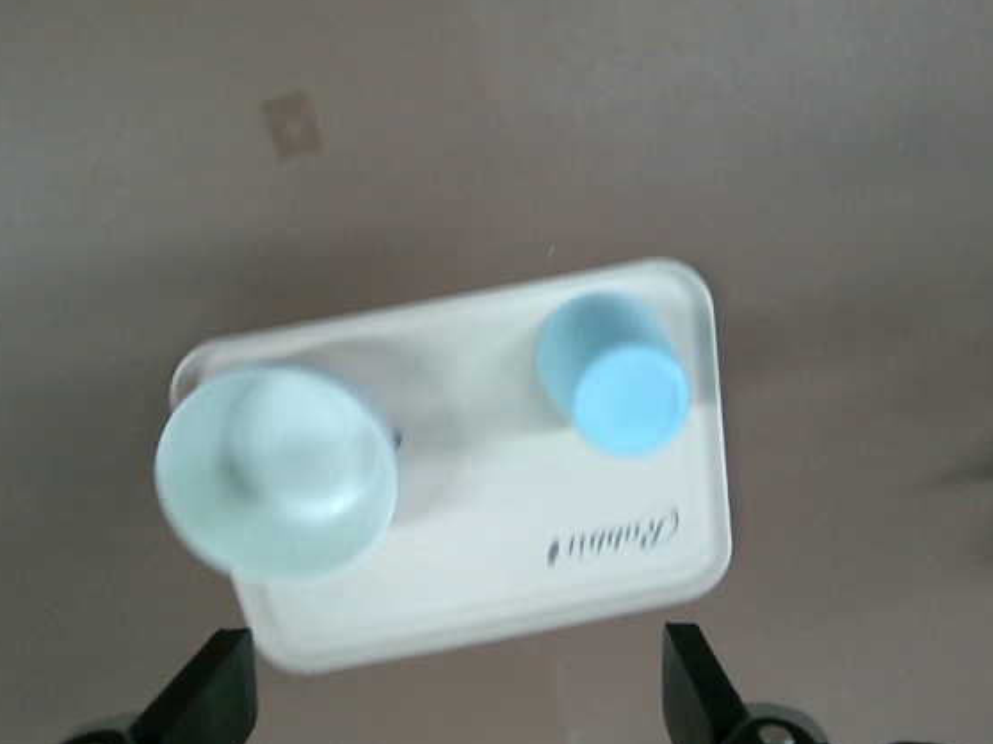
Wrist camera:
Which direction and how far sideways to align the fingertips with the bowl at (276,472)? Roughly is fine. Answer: left 12cm
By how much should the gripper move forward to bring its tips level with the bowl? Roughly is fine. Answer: about 23cm
